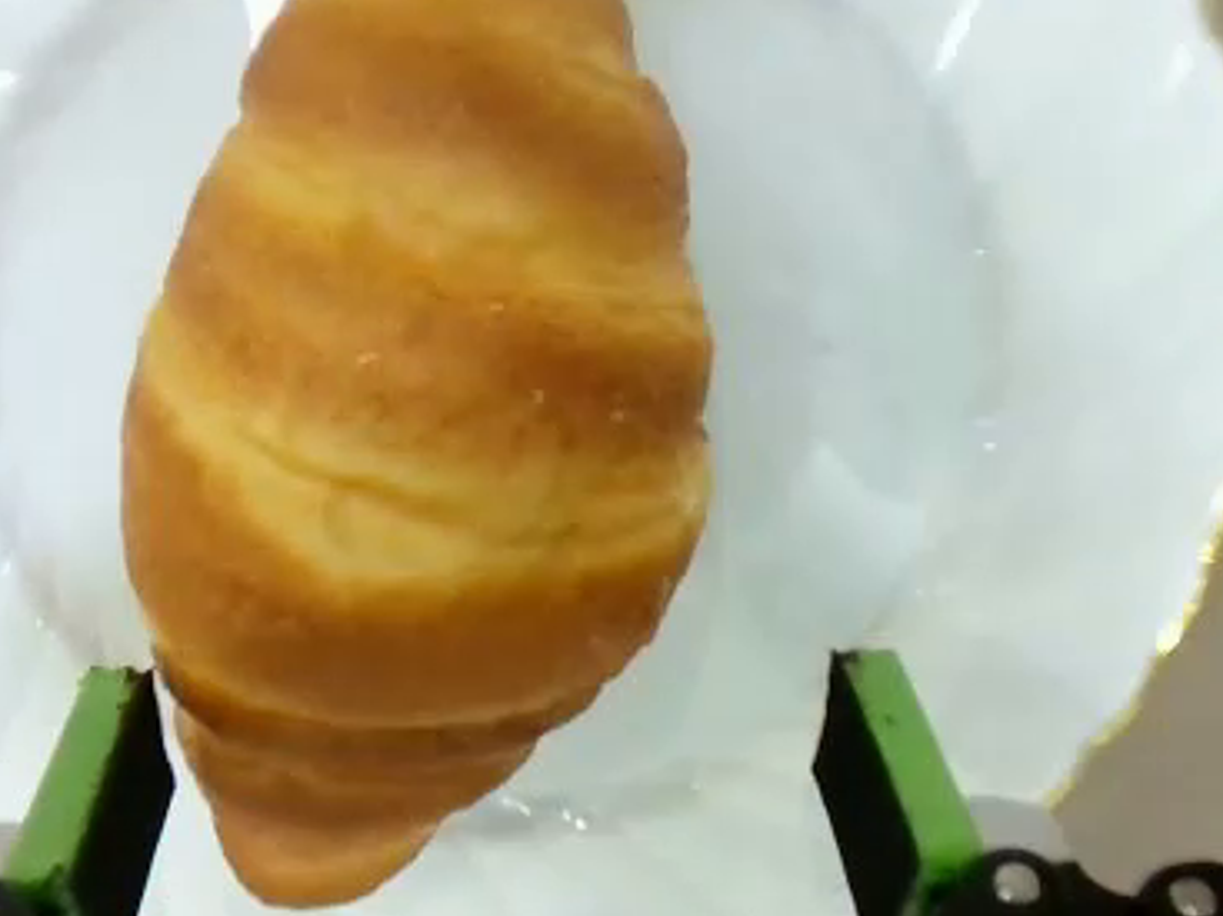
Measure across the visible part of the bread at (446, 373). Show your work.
Physical size ≈ 6.3 cm
Opposite edges: (134, 373), (708, 373)
Size in pixels = 708 - 134 = 574 px
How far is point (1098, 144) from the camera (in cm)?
13.5
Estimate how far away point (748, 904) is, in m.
0.18
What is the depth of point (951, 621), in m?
0.16
